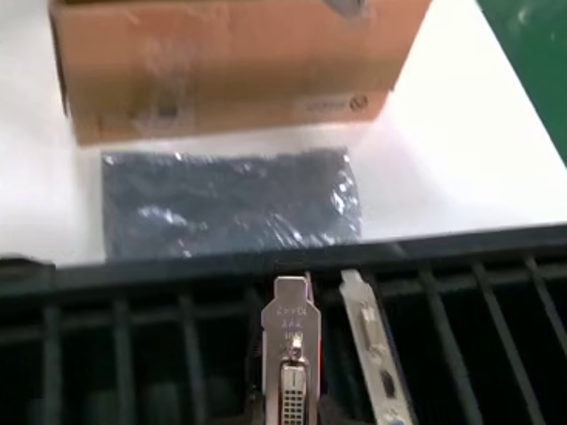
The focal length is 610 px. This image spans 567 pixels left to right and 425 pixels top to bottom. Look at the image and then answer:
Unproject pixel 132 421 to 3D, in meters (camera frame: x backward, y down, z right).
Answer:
(-0.335, 0.115, -0.084)

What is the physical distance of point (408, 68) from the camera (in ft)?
2.265

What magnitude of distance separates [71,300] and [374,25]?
0.331 metres

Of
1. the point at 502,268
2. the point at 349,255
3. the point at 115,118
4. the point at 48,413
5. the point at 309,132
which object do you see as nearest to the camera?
the point at 48,413

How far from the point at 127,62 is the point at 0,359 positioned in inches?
9.81

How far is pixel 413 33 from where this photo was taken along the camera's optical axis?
0.529 meters

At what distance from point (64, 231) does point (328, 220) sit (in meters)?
0.232

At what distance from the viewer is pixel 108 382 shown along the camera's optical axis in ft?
1.345

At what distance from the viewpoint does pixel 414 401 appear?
416 millimetres

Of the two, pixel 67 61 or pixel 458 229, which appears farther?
pixel 458 229

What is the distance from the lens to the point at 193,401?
34.9 cm

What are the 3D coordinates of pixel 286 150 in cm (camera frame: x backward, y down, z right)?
(-59.5, -6.1, 0.3)

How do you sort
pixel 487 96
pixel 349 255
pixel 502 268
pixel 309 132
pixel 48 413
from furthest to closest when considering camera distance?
pixel 487 96
pixel 309 132
pixel 502 268
pixel 349 255
pixel 48 413

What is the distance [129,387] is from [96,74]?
26.1 cm

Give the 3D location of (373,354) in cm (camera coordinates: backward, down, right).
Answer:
(-34.7, 8.0, 5.0)

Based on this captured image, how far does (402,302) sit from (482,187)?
26.4 cm

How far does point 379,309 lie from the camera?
36.5 centimetres

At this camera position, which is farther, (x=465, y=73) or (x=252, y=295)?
(x=465, y=73)

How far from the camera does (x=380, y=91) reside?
1.953 feet

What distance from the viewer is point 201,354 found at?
1.242 feet

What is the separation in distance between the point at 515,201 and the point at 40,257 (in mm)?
453

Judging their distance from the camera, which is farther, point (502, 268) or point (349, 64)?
point (349, 64)

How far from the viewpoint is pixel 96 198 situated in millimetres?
532
